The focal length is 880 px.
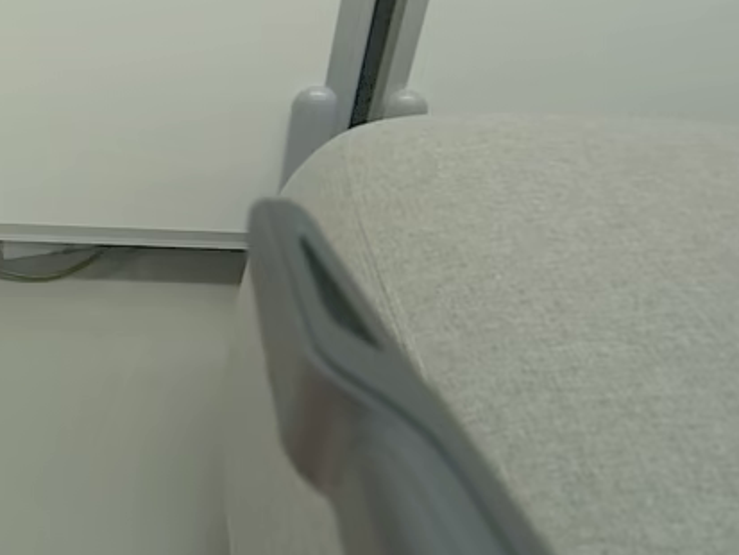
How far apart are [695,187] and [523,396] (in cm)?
18.6

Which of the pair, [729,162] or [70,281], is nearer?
[729,162]

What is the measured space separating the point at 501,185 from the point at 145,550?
0.39 m

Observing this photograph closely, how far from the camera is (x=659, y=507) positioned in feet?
1.01

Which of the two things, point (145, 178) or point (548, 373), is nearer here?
point (548, 373)

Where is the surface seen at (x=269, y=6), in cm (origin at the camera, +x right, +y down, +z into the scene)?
(-8.1, -22.9, 73.8)

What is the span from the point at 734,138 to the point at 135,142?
0.47m

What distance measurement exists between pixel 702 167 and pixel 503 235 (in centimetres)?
13.4

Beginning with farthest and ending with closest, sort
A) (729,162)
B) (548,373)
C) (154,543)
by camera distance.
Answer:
1. (154,543)
2. (729,162)
3. (548,373)

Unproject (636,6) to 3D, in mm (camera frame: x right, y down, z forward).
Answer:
(220, -233, 824)

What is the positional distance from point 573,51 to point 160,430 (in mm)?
490

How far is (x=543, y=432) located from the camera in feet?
1.09

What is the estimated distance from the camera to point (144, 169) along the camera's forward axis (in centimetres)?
80.2

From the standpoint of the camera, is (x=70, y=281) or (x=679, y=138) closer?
(x=679, y=138)

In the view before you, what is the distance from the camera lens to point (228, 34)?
0.74m

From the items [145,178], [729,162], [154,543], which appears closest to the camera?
[729,162]

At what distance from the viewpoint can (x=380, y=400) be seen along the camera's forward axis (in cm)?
8.1

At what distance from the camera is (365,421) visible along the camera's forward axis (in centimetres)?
8.1

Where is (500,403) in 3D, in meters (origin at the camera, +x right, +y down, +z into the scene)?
(0.042, 0.044, 0.343)

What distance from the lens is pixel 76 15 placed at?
2.275ft

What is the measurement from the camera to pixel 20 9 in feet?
2.22

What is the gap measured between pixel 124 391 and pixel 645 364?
0.52 metres

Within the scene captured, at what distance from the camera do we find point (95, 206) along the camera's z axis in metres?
0.81
